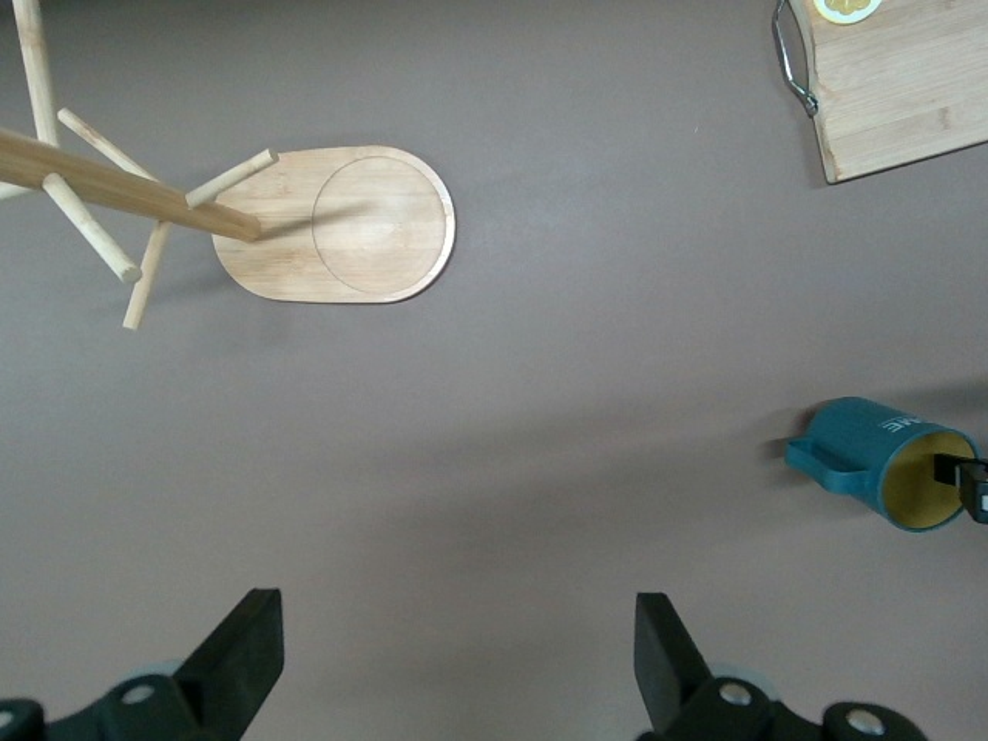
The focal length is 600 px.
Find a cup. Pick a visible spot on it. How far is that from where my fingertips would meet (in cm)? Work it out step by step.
Where the fingertips would meet: pixel (461, 603), depth ~ 16.4 cm
Cup: pixel (862, 448), depth ~ 44.8 cm
Ahead = object depth - fingertip depth = 44.8 - 16.4 = 28.4 cm
Right of the fingertips ~ 28.4 cm
Down from the fingertips ~ -0.9 cm
Distance = sqrt(ahead**2 + right**2 + down**2) = sqrt(28.4**2 + 28.4**2 + (-0.9)**2) = 40.2 cm
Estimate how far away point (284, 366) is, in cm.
55.2
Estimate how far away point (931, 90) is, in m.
0.486
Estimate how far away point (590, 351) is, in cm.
54.0
